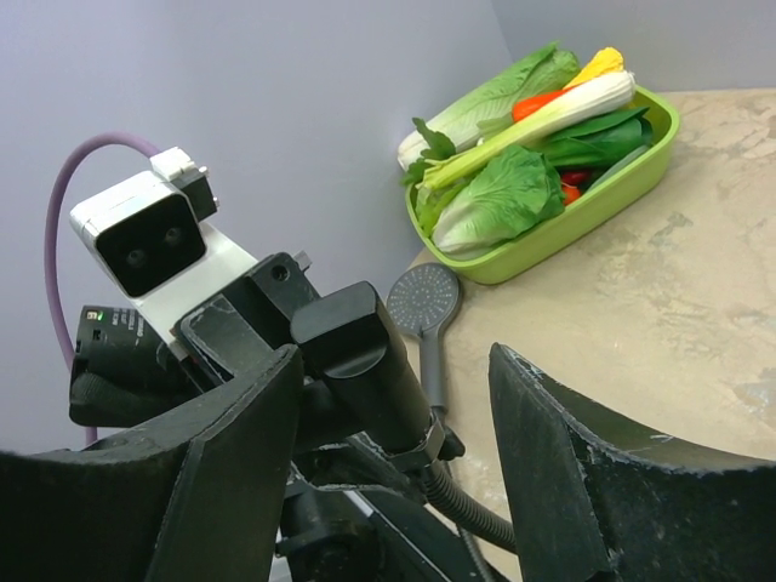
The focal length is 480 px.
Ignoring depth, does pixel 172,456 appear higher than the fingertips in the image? No.
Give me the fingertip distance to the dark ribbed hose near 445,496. Around 6.6 cm, I'd say.
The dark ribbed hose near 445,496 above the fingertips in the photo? No.
